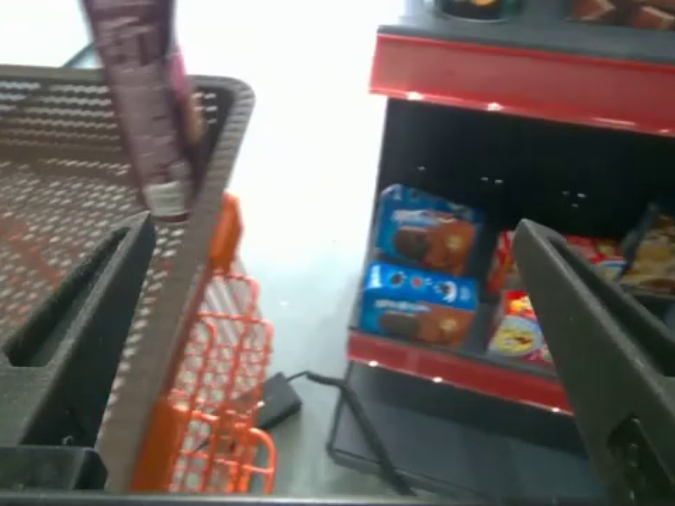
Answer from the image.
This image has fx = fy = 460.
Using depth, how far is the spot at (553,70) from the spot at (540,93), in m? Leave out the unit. 0.015
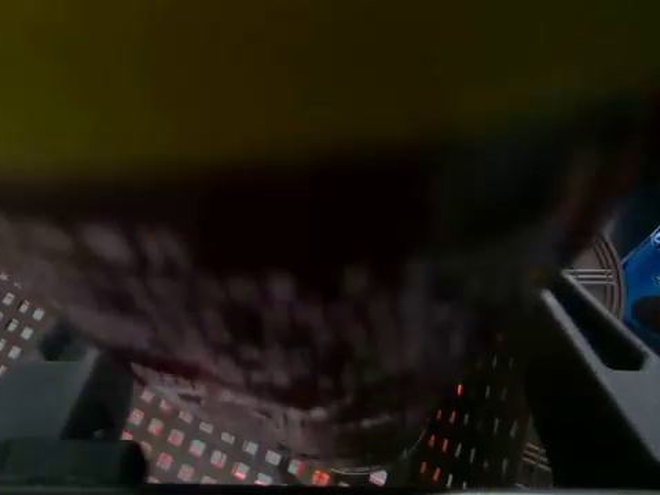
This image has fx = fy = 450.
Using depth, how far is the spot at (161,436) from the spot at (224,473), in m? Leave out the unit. 0.037
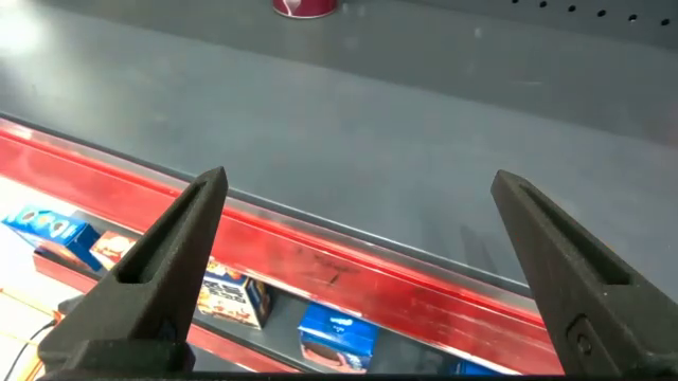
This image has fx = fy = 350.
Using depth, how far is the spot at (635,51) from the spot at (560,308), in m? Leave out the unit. 0.303
